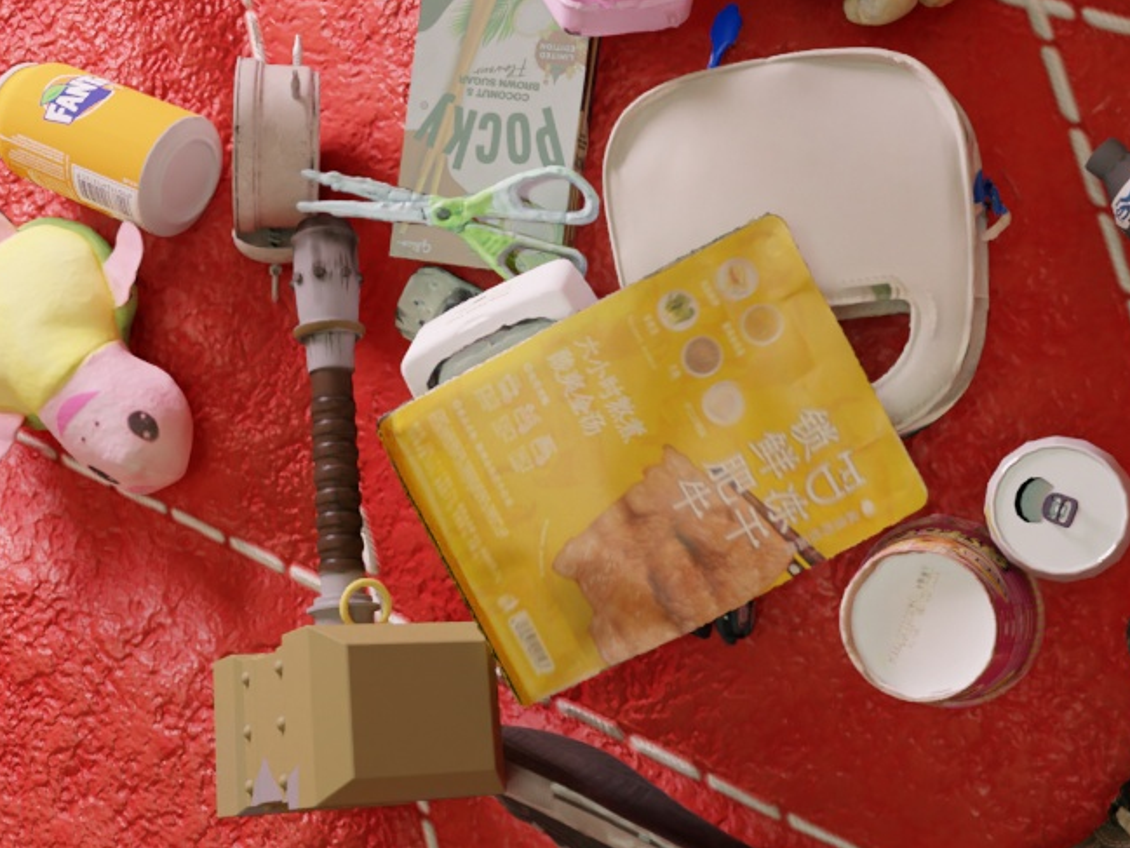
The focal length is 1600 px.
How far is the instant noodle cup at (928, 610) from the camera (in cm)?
77.2
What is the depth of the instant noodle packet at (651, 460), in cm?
79.2
